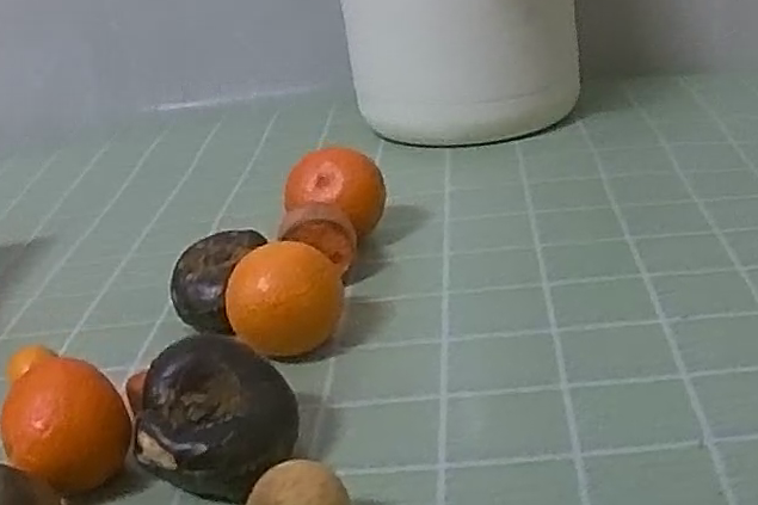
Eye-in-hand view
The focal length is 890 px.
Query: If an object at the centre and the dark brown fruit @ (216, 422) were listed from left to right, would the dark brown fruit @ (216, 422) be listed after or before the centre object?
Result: before
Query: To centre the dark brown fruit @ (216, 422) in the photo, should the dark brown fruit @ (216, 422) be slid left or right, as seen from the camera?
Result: right
